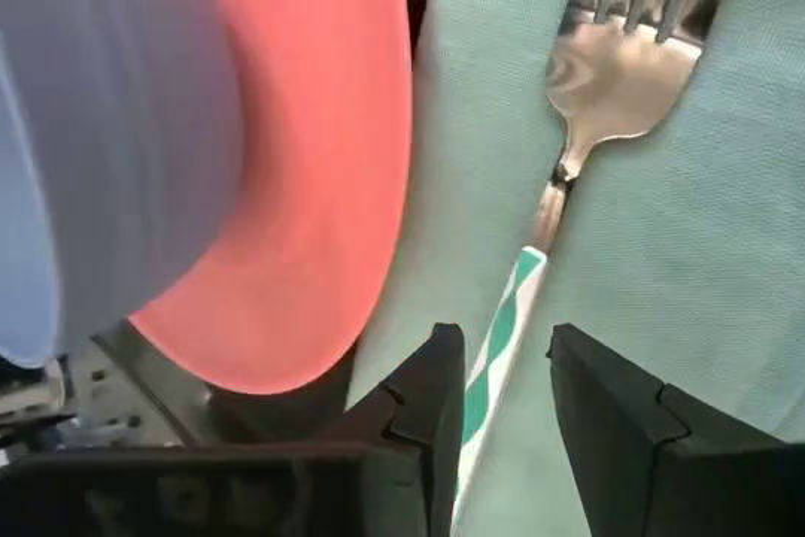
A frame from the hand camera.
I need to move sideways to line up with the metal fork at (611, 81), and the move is 1.7 cm to the right.
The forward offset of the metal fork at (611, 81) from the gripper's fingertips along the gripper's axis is 0.5 cm.
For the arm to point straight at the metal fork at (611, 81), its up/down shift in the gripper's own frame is 5.6 cm up.
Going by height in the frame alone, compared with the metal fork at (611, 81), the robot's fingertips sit lower.
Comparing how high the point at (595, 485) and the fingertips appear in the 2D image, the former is lower.
